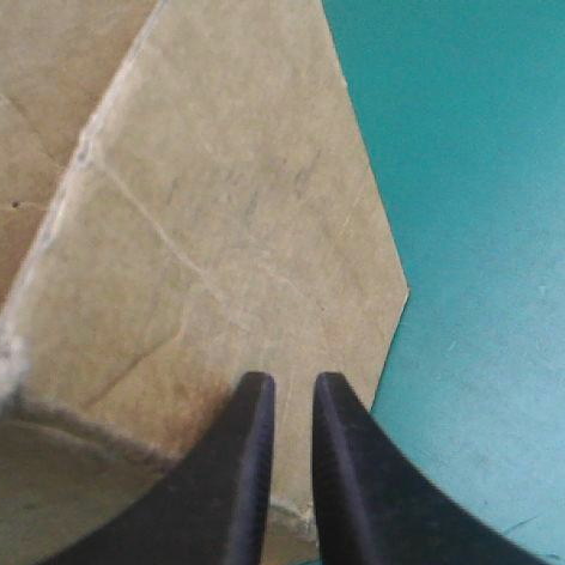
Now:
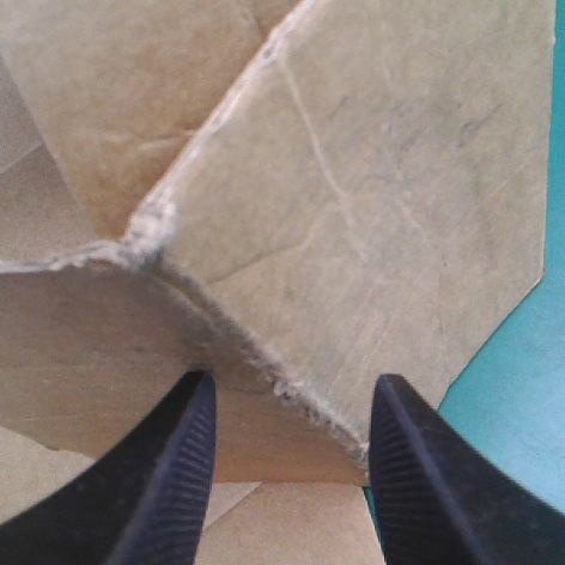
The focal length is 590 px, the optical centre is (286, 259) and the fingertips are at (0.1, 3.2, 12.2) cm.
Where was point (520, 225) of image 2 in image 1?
[374, 252]
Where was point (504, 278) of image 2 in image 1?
[378, 304]
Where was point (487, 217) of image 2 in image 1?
[344, 253]
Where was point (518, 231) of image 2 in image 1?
[375, 257]
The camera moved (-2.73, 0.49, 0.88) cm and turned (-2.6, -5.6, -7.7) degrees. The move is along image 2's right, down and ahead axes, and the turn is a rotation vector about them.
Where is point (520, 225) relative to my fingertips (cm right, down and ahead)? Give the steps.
Same point in image 1: (374, 252)
Lens distortion: small
With the camera's turn undone = (374, 252) rotated by (2.6, 5.6, 7.7) degrees = (436, 241)
Disparity in x = 436 - 520 = -84 px
Pixels from centre = 436 - 286 = 150 px
Depth = (focal length × move right - pixels from centre × move ahead) / disparity = (590 × (-2.73) - 150 × 0.88) / (-84) = (-1610.7 - 132) / (-84) = -1742.7 / (-84) = 20.7 cm
Right of the camera = (x - centre x) × depth / focal length = (520 - 286) × 20.7 / 590 = 8.2 cm
Down from the camera = (y - centre y) × depth / focal length = (225 - 259) × 20.7 / 590 = -1.2 cm
From the fingertips = (right, down, depth) - fingertips = (8.2, -1.2, 20.7) - (0.1, 3.2, 12.2) = (8.1, -4.4, 8.5) cm
Between the fingers? no
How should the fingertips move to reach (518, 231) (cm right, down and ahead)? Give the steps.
Same point in image 1: (375, 257)
Lens distortion: small
With the camera's turn undone = (375, 257) rotated by (2.6, 5.6, 7.7) degrees = (436, 246)
Disparity in x = 436 - 518 = -82 px
Pixels from centre = 436 - 286 = 150 px
Depth = (focal length × move right - pixels from centre × move ahead) / disparity = (590 × (-2.73) - 150 × 0.88) / (-82) = (-1610.7 - 132) / (-82) = -1742.7 / (-82) = 21.3 cm
Right of the camera = (x - centre x) × depth / focal length = (518 - 286) × 21.3 / 590 = 8.4 cm
Down from the camera = (y - centre y) × depth / focal length = (231 - 259) × 21.3 / 590 = -1.0 cm
From the fingertips = (right, down, depth) - fingertips = (8.4, -1.0, 21.3) - (0.1, 3.2, 12.2) = (8.3, -4.2, 9.1) cm
Between the fingers? no
